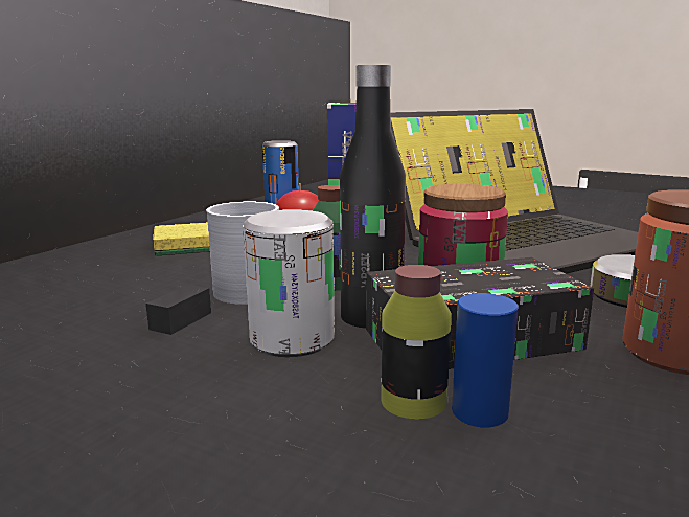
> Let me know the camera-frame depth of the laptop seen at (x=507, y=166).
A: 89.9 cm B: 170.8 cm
A
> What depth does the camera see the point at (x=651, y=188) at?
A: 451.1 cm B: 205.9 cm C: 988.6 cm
B
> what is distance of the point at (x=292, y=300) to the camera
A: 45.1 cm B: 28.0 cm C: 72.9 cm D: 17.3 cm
A
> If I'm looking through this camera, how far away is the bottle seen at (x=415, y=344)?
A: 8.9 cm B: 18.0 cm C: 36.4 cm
C
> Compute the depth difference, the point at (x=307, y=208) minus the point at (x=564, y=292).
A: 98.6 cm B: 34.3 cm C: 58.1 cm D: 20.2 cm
B
